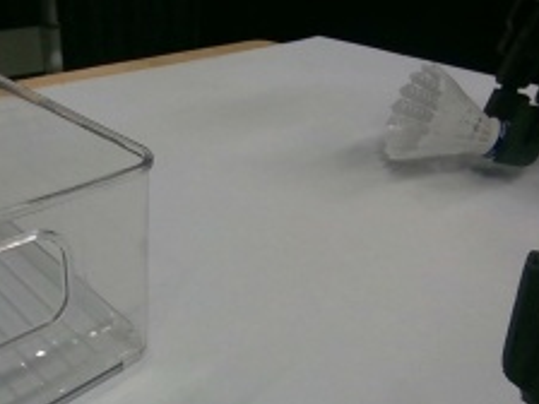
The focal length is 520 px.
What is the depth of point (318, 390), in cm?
18.7
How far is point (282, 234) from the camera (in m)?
0.274
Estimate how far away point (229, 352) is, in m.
0.200
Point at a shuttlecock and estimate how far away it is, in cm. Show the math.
Pixel: (439, 123)
Edges: (439, 65), (444, 154)
Size in pixels = √((444 - 439)² + (154 - 65)²) = 89 px
Actual size ≈ 5.6 cm
Depth = focal length · actual size / size in pixels = 520 · 5.6 / 89 = 32.7 cm
